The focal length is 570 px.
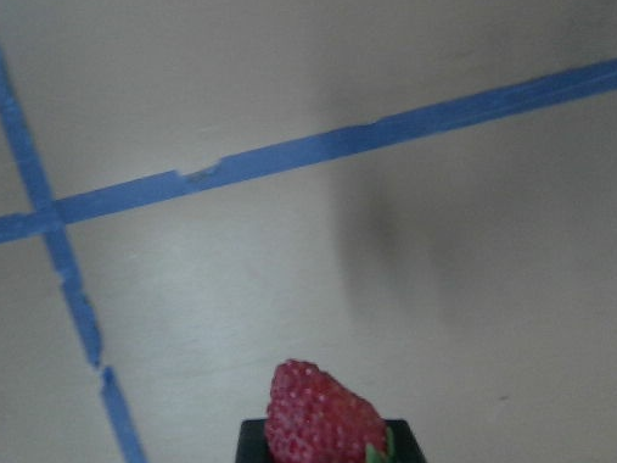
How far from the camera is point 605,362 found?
214mm

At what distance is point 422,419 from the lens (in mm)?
221

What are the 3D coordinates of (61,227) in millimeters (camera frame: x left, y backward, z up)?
(94, -211, 2)

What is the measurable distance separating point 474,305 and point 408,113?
74 mm

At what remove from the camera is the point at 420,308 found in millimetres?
212

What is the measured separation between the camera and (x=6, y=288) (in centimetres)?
21.7

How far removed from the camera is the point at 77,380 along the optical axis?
224mm

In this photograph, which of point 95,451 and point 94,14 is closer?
point 94,14

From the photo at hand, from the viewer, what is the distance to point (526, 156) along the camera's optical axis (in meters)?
0.200

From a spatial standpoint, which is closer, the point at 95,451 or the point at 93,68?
the point at 93,68

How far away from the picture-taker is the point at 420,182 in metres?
0.203

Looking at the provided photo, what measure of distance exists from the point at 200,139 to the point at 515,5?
0.375 feet

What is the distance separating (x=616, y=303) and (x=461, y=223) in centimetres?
6.4

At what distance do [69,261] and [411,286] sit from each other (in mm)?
131

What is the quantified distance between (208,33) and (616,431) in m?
0.212

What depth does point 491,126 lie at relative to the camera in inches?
7.79

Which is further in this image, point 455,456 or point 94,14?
point 455,456

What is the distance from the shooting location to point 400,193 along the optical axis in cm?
20.4

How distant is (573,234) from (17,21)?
0.210 meters

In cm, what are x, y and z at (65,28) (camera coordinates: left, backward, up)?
(8.5, -19.7, 7.1)

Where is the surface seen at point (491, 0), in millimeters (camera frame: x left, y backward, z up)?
(-59, -190, 75)
